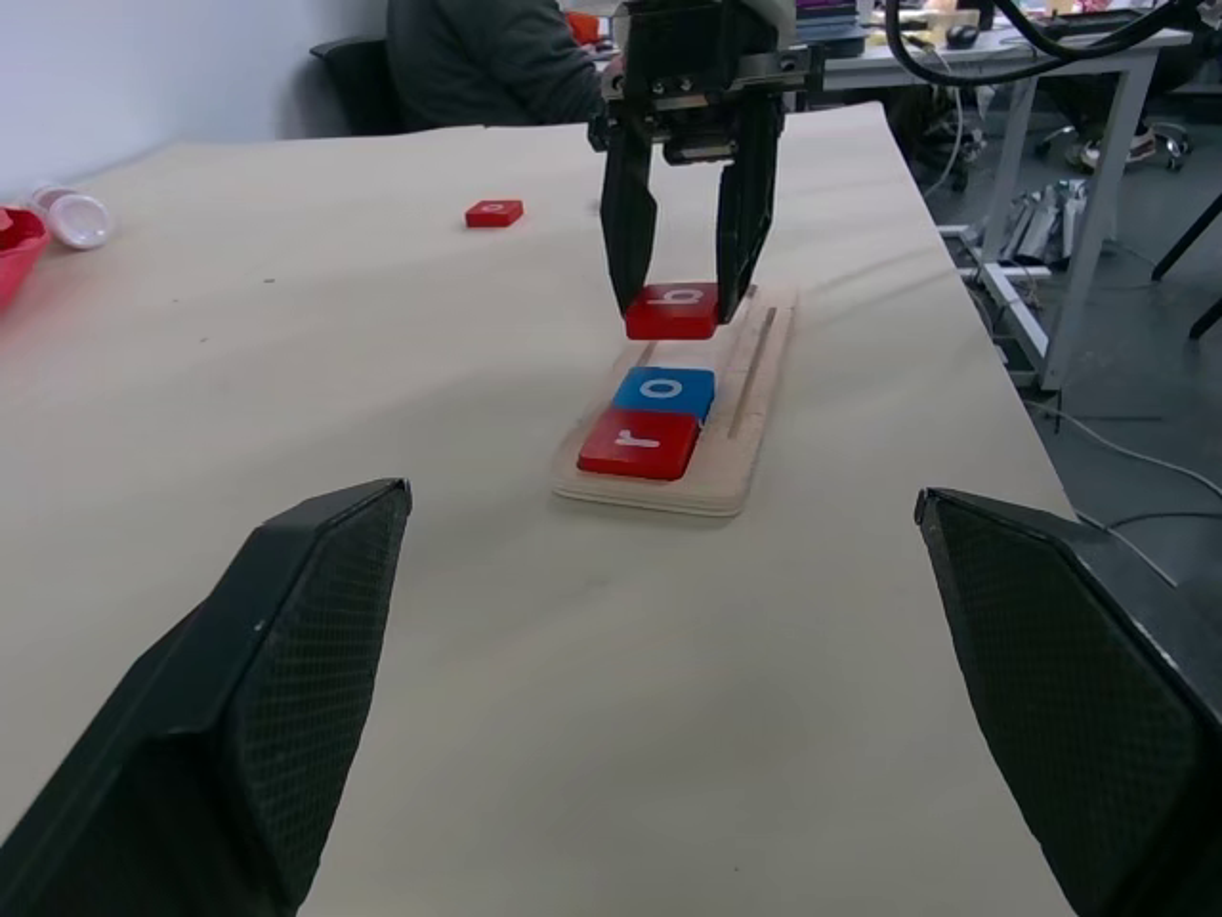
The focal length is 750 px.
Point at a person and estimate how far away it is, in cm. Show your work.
Position in the image: (485, 58)
Edge pixels: (390, 64), (594, 64)
Span in pixels = 594 - 390 = 204 px
Actual span: about 26.1 cm
Distance = focal length * actual span / span in pixels = 750 * 26.1 / 204 = 96.0 cm
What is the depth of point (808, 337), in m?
0.32
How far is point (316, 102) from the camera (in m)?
0.94
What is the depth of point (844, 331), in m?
0.33
